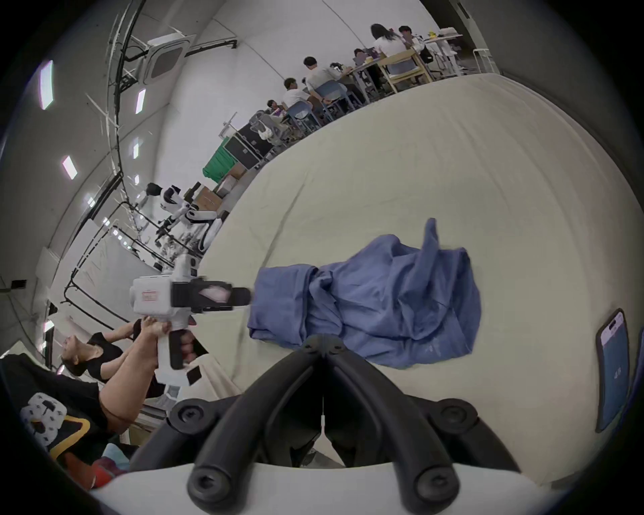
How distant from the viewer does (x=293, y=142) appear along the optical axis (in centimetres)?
382.5

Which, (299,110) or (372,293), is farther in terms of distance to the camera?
(299,110)

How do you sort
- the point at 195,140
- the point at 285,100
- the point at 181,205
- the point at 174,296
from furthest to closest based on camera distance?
the point at 195,140 → the point at 285,100 → the point at 181,205 → the point at 174,296

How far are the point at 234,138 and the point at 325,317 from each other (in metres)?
5.876

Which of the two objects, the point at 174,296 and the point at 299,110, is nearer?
the point at 174,296

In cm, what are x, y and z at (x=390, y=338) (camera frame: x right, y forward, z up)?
(9.1, 22.8, -10.6)

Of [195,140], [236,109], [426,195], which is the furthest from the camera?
[195,140]

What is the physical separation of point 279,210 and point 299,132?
4064mm

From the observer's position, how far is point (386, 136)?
0.544 m

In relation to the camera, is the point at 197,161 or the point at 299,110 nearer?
the point at 299,110

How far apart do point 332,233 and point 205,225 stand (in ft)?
11.886

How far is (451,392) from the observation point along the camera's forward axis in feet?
0.486

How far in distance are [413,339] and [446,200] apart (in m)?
0.247

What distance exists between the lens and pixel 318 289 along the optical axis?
0.299 metres

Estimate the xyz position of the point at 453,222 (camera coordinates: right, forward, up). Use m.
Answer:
(0.213, 0.260, 0.057)

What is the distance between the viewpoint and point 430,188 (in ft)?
1.059

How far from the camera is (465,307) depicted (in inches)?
7.47

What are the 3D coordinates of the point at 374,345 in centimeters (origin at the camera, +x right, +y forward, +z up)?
(7.1, 23.7, -11.9)

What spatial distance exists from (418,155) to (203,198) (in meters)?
7.595

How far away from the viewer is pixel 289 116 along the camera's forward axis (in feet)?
11.171

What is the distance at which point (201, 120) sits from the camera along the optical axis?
19.258 ft

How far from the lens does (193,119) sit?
582.1cm

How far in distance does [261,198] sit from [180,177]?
1031.3cm
